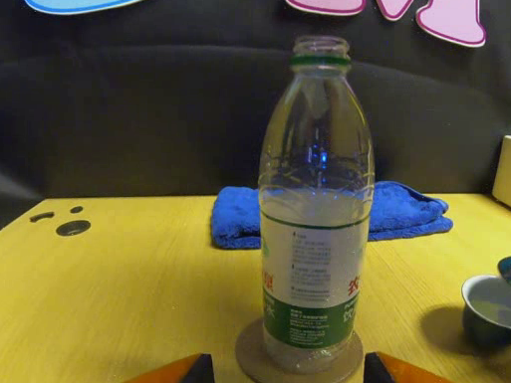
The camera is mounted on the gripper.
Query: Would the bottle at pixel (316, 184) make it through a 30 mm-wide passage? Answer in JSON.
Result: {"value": false}
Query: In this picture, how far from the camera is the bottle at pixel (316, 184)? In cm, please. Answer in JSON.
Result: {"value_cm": 14.2}
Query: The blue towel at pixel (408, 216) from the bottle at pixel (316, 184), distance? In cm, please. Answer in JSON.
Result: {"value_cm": 33.7}
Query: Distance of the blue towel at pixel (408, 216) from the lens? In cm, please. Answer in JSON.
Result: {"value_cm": 44.1}
